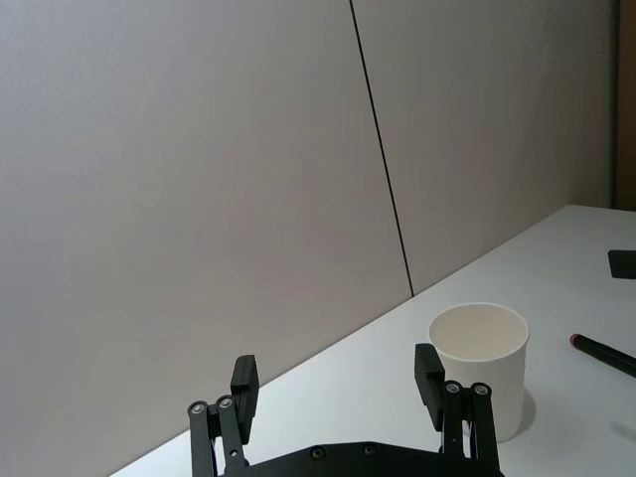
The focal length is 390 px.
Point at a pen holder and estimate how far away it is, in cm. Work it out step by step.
Pixel: (479, 367)
Endpoints: (466, 304), (519, 424)
Size in the image = √((519 - 466)² + (424 - 304)²) = 131 px
Actual size ≈ 11.8 cm
Distance = focal length · actual size / size in the image = 390 · 11.8 / 131 = 35.1 cm
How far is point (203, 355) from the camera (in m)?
0.48
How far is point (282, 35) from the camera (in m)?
0.46
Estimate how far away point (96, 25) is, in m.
0.37
